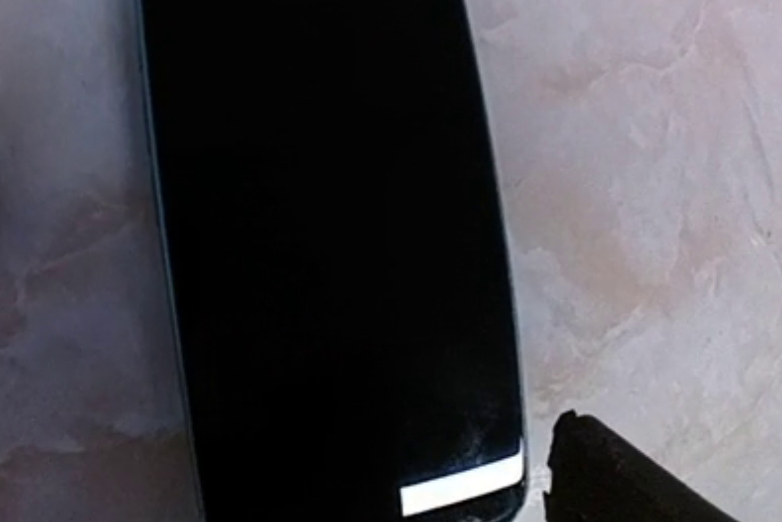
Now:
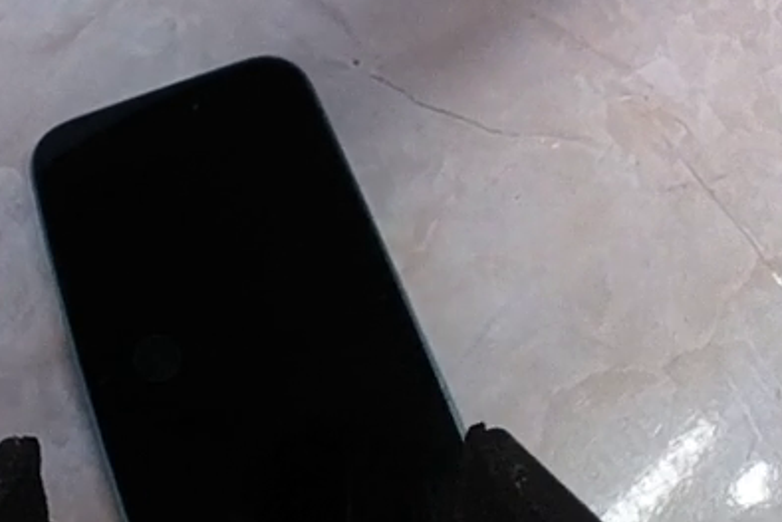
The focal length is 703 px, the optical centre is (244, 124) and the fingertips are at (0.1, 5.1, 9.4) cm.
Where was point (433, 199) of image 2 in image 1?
[769, 378]
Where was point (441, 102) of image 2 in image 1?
out of view
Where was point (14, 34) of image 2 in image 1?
[527, 47]
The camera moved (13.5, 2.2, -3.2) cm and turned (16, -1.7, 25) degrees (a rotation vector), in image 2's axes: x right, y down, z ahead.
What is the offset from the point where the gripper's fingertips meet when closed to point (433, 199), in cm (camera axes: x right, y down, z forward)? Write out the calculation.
In image 1: (769, 378)
Lens distortion: too large to triangulate
Estimated depth ~ 16.3 cm
Right of the camera = (x - centre x) * depth / focal length = (433 - 244) * 16.3 / 703 = 4.4 cm
Down from the camera = (y - centre y) * depth / focal length = (199 - 124) * 16.3 / 703 = 1.7 cm
From the fingertips = (right, down, depth) - fingertips = (4.4, 1.7, 16.3) - (0.1, 5.1, 9.4) = (4.3, -3.4, 6.9) cm
Between the fingers? no
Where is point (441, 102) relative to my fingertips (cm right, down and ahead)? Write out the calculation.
In image 1: out of view, so can't triangulate
Estimated depth ~ 17.6 cm
Right of the camera ~ 5.1 cm
Down from the camera ~ -0.6 cm
From the fingertips = (right, down, depth) - fingertips = (5.1, -0.6, 17.6) - (0.1, 5.1, 9.4) = (5.0, -5.7, 8.2) cm
Between the fingers? no
